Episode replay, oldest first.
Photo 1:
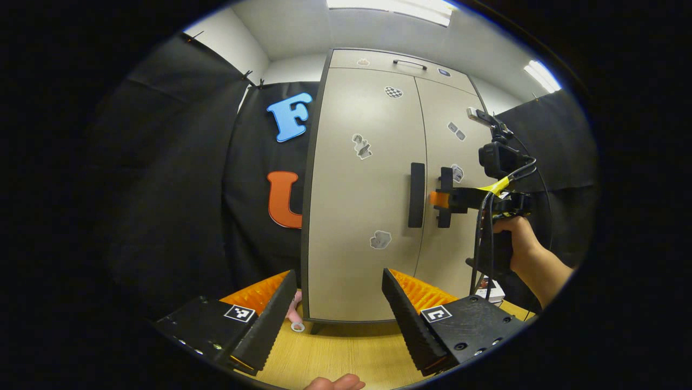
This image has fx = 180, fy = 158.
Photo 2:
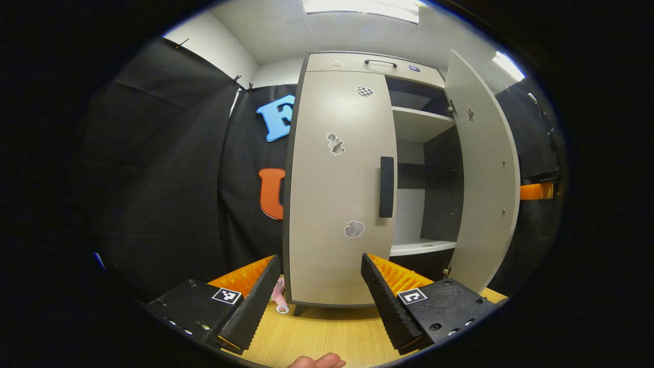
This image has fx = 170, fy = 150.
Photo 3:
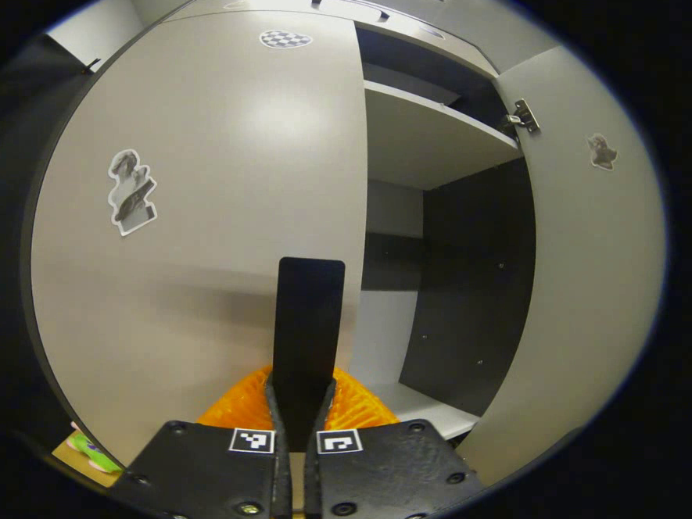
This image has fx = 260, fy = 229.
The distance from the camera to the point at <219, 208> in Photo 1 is 67.8 cm.
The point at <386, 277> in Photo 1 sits 13.3 cm from the camera.
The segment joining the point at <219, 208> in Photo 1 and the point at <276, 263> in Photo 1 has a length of 42.6 cm.
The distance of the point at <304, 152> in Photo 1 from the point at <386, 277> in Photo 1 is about 79.6 cm.
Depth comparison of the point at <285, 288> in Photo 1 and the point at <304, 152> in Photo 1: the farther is the point at <304, 152> in Photo 1.
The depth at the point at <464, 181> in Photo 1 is 36.2 cm.
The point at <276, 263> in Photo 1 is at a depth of 78.9 cm.
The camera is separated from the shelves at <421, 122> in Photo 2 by 42.5 cm.
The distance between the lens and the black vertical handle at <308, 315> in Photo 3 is 10.9 cm.
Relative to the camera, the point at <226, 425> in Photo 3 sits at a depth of 6.9 cm.
